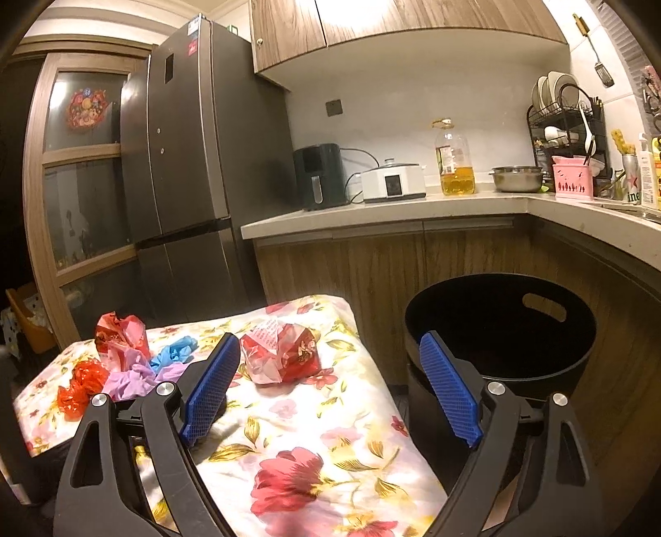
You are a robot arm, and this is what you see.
Tell me how far into the scene the spot at pixel [398, 288] sits, measured from the camera. Tell me briefly. -> It's 80.1 cm away.
Camera-to-spot at pixel [251, 436] range? Tell me briefly. -> Maybe 20.2 cm.
depth check: the spot at pixel [352, 272] vs the spot at pixel [169, 355], which is farther
Tell me briefly. -> Probably the spot at pixel [352, 272].
I want to know how far the spot at pixel [413, 70] is from the camera. Tell me briefly. -> I'd say 97.2 cm.
Give the depth of the spot at pixel [498, 365] relative to the camera. Tell me briefly. -> 30.1 cm, roughly.
The spot at pixel [352, 272] from the spot at pixel [169, 355], distance? Tell me briefly. -> Around 62.7 cm, point to point.
What depth does the camera see the spot at pixel [287, 345] at? Tell me briefly. -> 28.8 cm.
